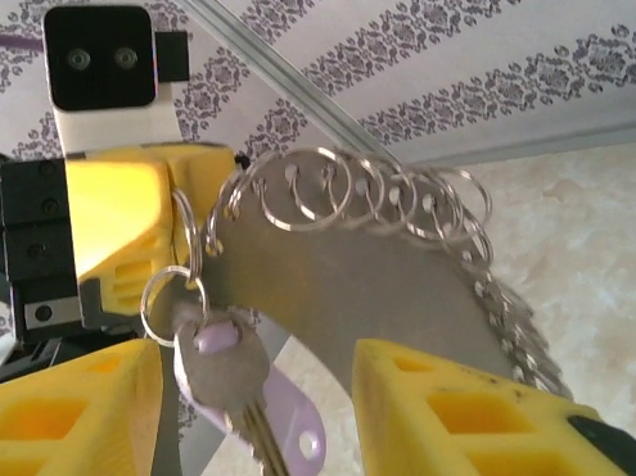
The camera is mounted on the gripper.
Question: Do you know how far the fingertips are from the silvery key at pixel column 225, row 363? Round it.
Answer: 2 centimeters

